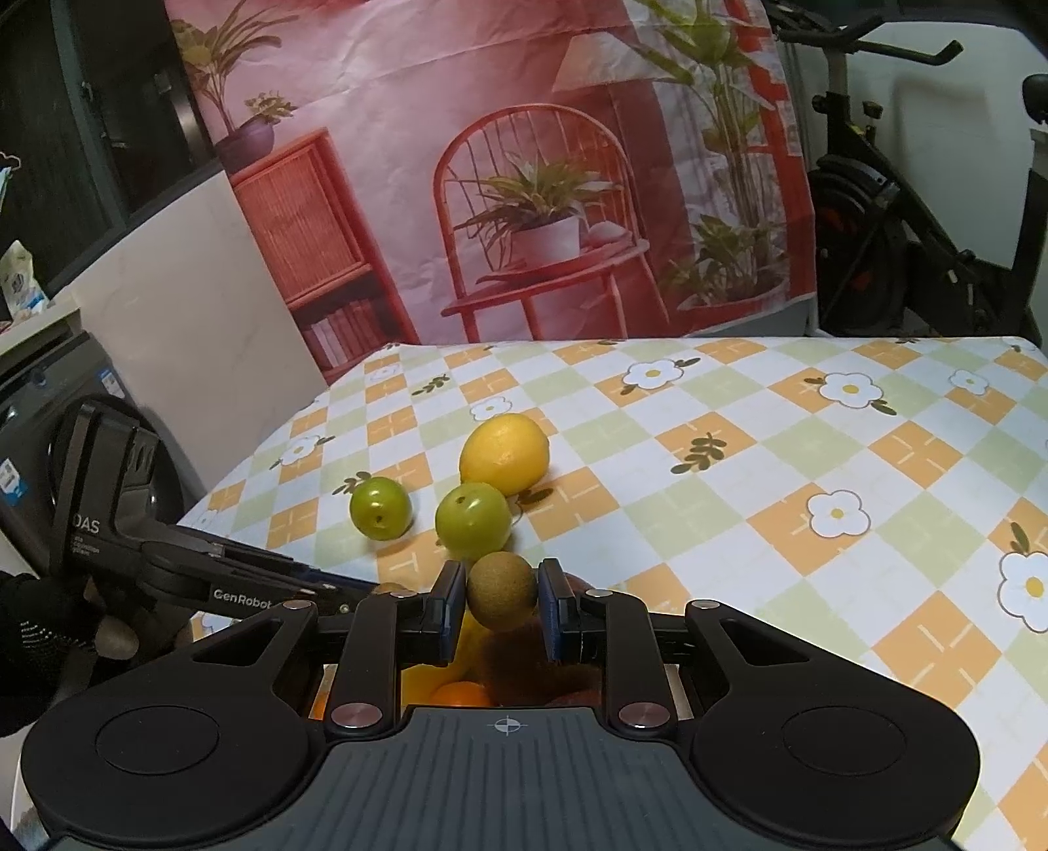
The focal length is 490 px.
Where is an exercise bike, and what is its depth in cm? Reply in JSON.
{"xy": [885, 258], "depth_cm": 83.3}
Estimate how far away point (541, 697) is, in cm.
16.7
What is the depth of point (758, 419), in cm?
32.4
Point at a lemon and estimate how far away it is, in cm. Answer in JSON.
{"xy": [507, 450], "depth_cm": 31.9}
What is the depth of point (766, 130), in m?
0.817
